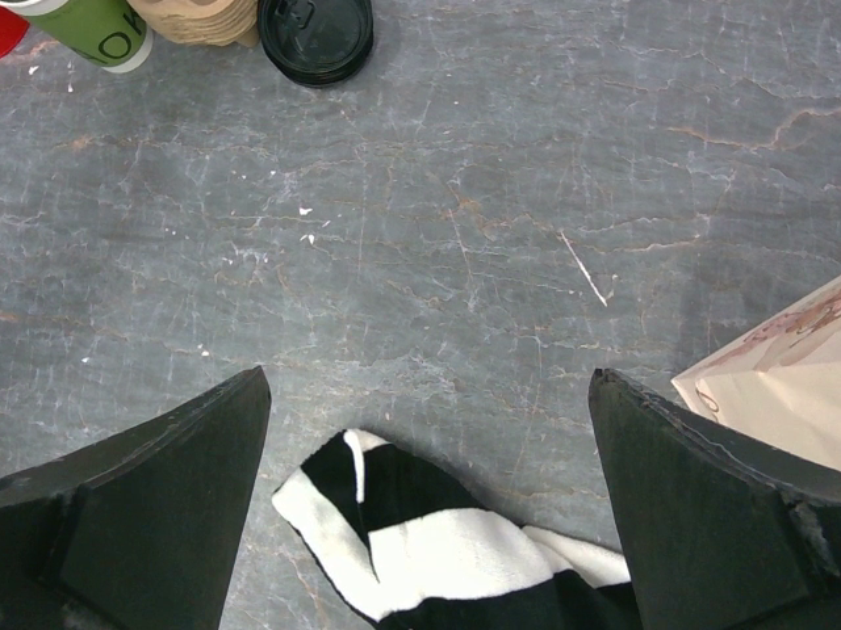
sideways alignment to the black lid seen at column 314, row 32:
left 10 cm
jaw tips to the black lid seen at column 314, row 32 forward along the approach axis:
39 cm
